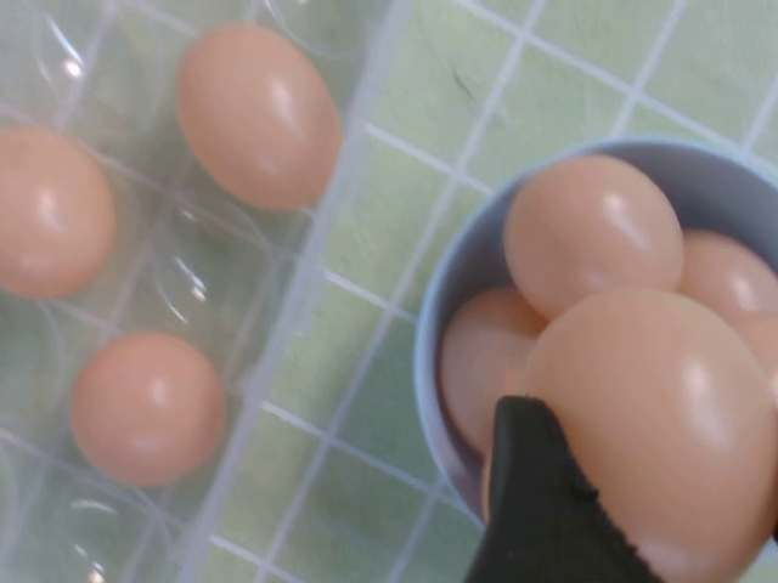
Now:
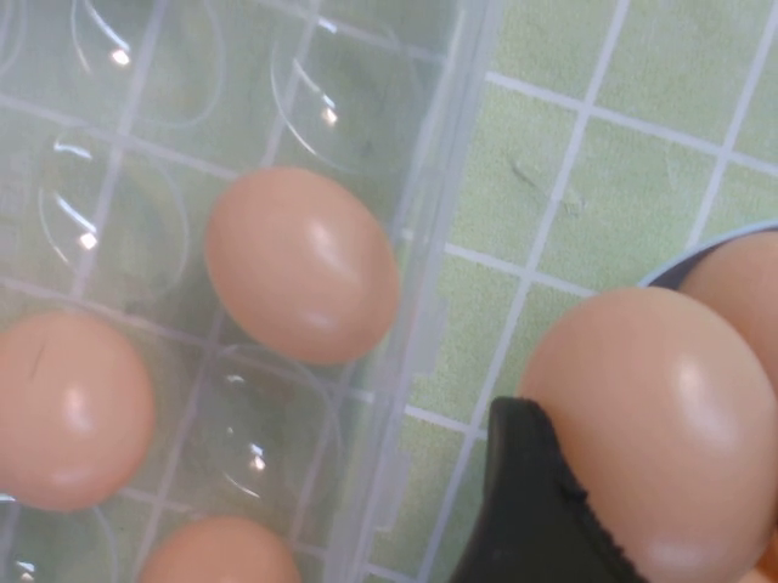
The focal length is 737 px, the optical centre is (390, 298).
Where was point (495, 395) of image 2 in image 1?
[412, 274]
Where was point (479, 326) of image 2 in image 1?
[407, 212]
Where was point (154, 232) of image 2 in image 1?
[135, 84]
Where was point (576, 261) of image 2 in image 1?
[498, 168]
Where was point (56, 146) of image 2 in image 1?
out of view
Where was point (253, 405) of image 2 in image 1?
[201, 251]
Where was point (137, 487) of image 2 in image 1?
[88, 309]
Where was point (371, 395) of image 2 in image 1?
[306, 258]
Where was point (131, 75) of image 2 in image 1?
out of view
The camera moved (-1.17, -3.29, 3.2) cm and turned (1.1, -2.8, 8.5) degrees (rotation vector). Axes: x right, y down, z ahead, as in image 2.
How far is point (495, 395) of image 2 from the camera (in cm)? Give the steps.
In image 1: (412, 274)
Lens distortion: small
Corrected for the turn = (412, 274) rotated by (-1.1, 2.8, -8.5) degrees = (445, 282)
Parallax in y = 282 - 395 = -113 px
Pixels from centre = 282 - 298 = -16 px
Depth = (focal length · move down - pixels from centre · move ahead) / parallax = (737 · (-3.29) - (-16) · 3.2) / (-113) = (-2424.73 - (-51.2)) / (-113) = -2373.53 / (-113) = 21.0 cm
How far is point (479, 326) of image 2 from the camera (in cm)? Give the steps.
In image 1: (407, 212)
Lens distortion: small
Corrected for the turn = (407, 212) rotated by (-1.1, 2.8, -8.5) degrees = (431, 222)
Parallax in y = 222 - 326 = -104 px
Pixels from centre = 222 - 298 = -76 px
Depth = (focal length · move down - pixels from centre · move ahead) / parallax = (737 · (-3.29) - (-76) · 3.2) / (-104) = (-2424.73 - (-243.2)) / (-104) = -2181.53 / (-104) = 21.0 cm
